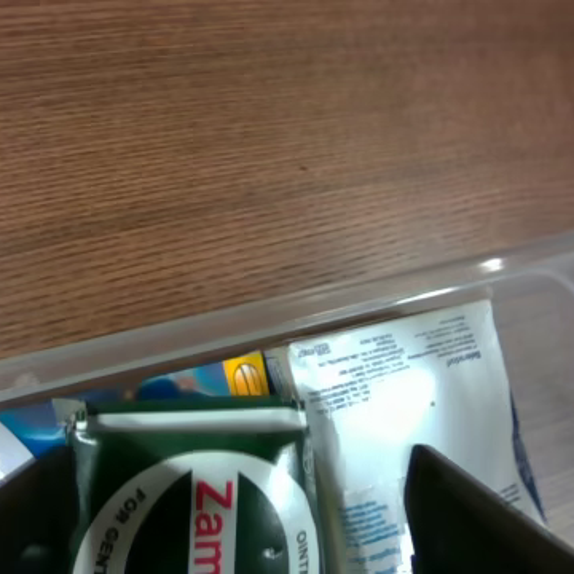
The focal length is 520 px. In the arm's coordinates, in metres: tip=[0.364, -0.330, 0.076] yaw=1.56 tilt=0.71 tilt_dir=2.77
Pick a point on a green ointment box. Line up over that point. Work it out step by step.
Green ointment box: pixel (196, 469)
Where the gripper would land: (217, 457)
Offset right in the picture ≈ -0.005 m
Offset up in the picture ≈ -0.003 m
Picture right, in the arm's axes = (cos(yaw), sin(yaw)) = (cos(1.56), sin(1.56)) = (0.011, 1.000)
Picture up, in the arm's axes = (-sin(yaw), cos(yaw)) = (-1.000, 0.011)
Move = offset right · picture right + offset up · picture up = -0.005 · (0.011, 1.000) + (-0.003) · (-1.000, 0.011) = (0.003, -0.005) m
Target = tip + move = (0.364, -0.330) + (0.003, -0.005) = (0.367, -0.335) m
Length of the move = √(0.003² + (-0.005)²) = 0.006 m
Lined up already (within 0.02 m)? 0.006 < 0.02, so yes
